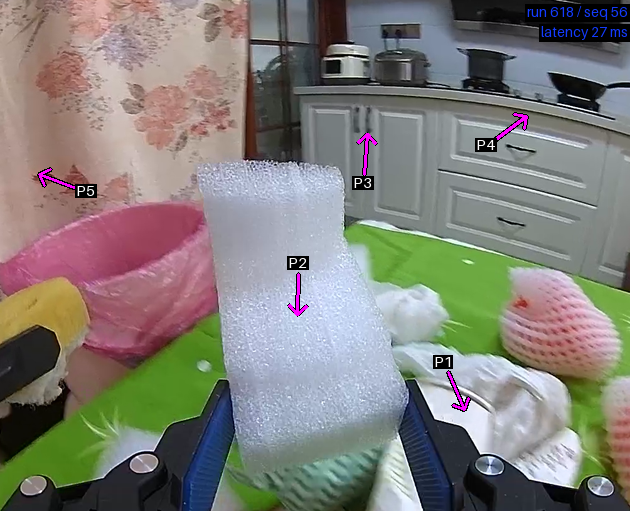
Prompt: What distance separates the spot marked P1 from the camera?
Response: It's roughly 0.18 metres from the lens.

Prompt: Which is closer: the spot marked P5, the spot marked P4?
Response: The spot marked P5, by the look of it.

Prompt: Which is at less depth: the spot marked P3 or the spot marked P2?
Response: The spot marked P2, it seems.

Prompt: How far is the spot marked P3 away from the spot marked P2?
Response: I get 1.81 metres.

